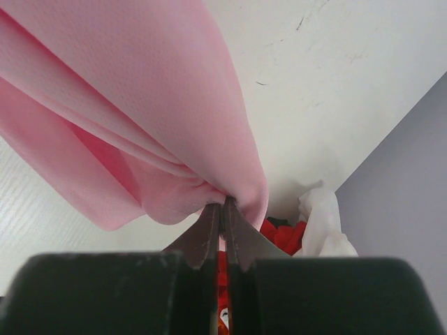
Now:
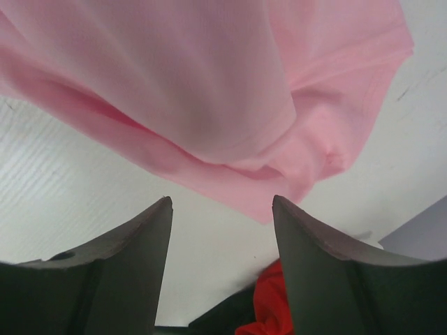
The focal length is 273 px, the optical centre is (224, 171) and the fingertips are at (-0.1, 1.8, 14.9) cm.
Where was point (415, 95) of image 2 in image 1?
[312, 25]
